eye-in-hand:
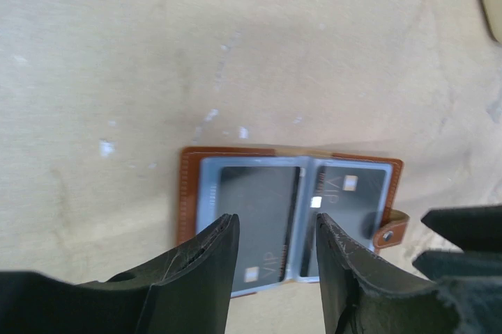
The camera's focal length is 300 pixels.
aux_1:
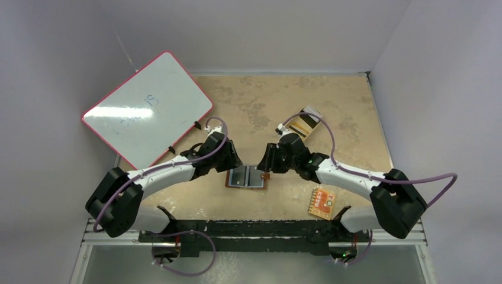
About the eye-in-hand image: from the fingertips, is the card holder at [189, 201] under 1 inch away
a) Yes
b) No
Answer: b
